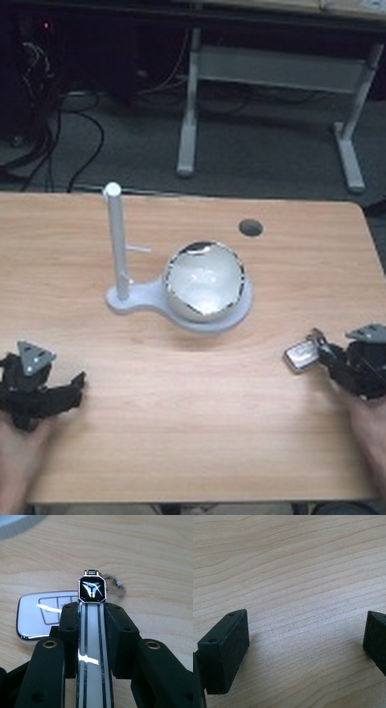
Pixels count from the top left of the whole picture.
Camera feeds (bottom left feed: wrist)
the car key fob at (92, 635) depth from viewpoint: 9.4 cm.
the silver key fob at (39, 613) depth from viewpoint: 11.6 cm.
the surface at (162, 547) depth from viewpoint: 18.8 cm.
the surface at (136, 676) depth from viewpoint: 7.6 cm.
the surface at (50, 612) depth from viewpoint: 11.0 cm.
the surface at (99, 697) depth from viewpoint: 7.4 cm.
